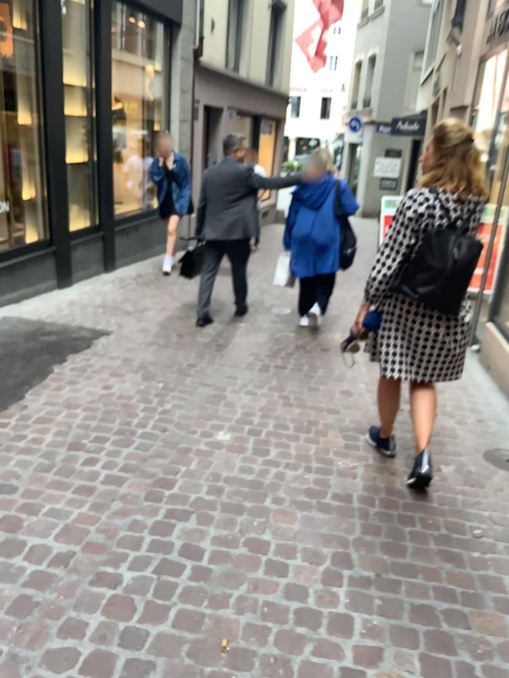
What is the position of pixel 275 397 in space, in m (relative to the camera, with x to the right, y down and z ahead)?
(0.14, 0.42, 3.67)

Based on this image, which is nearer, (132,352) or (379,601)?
(379,601)

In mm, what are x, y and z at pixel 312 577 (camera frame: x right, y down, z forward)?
(211, 875, 2029)

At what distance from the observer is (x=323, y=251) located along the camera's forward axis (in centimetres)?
493

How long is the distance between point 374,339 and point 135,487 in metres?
1.26

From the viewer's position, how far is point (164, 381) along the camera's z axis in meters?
3.78

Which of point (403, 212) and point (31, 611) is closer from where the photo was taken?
point (31, 611)

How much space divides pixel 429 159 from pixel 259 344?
2603mm

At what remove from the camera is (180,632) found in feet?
5.72

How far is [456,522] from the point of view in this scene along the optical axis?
2.48 m

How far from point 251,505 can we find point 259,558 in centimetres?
35

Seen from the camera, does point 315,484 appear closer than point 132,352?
Yes

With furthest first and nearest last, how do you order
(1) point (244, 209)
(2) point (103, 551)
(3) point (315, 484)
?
(1) point (244, 209) > (3) point (315, 484) > (2) point (103, 551)

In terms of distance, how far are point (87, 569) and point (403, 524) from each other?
1292 millimetres

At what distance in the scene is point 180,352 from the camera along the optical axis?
441 cm

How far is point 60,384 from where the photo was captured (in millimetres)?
3557

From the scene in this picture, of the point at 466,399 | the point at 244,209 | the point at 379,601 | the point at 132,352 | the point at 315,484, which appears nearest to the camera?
the point at 379,601

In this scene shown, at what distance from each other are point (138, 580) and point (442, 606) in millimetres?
1048

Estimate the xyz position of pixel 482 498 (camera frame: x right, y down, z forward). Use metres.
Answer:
(1.08, 0.79, 2.69)

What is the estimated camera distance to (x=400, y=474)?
2863 mm

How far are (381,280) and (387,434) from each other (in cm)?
90

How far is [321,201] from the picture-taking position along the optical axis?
4.84m

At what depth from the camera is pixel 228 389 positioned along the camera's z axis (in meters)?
3.76
